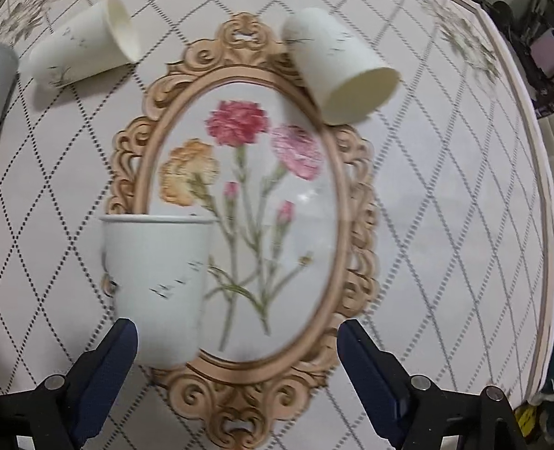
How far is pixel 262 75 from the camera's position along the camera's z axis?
22.6 cm

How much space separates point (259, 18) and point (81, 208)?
243mm

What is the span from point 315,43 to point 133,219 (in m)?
0.172

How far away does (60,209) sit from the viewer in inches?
7.29

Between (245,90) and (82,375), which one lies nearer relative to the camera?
(82,375)

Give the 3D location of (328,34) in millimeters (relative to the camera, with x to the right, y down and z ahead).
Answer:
(42, -140, 177)

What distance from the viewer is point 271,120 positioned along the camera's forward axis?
0.221 meters

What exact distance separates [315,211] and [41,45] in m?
0.275

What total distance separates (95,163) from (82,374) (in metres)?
0.185

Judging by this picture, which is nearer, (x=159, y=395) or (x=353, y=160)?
(x=159, y=395)

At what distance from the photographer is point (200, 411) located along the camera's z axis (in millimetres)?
183

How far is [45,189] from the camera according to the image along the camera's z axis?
7.26 inches

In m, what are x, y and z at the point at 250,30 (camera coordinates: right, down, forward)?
(-0.019, -0.189, 0.232)

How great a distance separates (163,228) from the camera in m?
0.133

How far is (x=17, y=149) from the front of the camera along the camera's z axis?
182 millimetres

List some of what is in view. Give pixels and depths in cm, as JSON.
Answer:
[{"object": "white paper cup", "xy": [159, 286], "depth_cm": 13.6}]

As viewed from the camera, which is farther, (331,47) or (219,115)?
(219,115)

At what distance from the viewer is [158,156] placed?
0.667 ft
